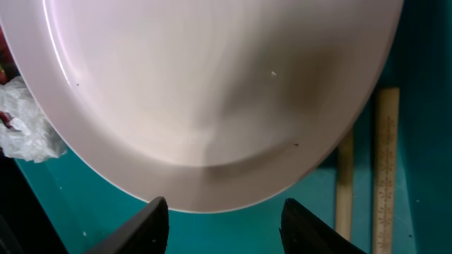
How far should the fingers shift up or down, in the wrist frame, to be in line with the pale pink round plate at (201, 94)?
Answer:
1.5 inches up
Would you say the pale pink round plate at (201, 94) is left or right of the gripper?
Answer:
left
